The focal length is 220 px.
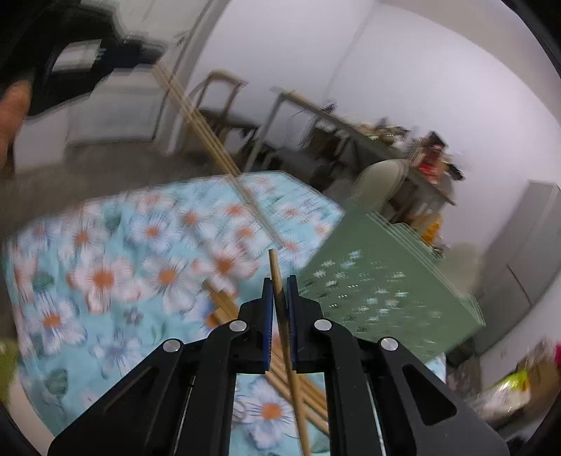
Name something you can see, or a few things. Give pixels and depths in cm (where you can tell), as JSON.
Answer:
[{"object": "single wooden chopstick", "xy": [275, 266]}, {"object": "green perforated utensil basket", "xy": [385, 294], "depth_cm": 19.1}]

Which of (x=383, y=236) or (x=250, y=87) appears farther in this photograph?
(x=250, y=87)

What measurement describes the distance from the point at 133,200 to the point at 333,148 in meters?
2.017

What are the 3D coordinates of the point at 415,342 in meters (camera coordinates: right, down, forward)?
(0.151, 0.121, 0.178)

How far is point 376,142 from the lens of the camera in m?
0.923

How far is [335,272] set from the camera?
21.7 centimetres

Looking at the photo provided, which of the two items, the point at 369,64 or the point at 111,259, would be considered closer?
the point at 111,259

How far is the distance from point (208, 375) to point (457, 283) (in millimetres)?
220

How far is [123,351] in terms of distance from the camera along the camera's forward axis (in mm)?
116

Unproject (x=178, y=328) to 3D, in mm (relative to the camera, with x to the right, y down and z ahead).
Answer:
(-85, 83, 157)

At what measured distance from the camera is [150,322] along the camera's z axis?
5.82 inches

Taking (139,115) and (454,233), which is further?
(454,233)

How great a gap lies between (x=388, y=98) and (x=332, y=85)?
28.49 inches

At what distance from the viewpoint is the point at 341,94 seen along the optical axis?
2.105 metres

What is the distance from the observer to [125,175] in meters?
1.019

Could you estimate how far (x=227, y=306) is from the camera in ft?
0.647

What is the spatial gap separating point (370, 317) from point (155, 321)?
21.1cm

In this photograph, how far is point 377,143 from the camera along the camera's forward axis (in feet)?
3.005
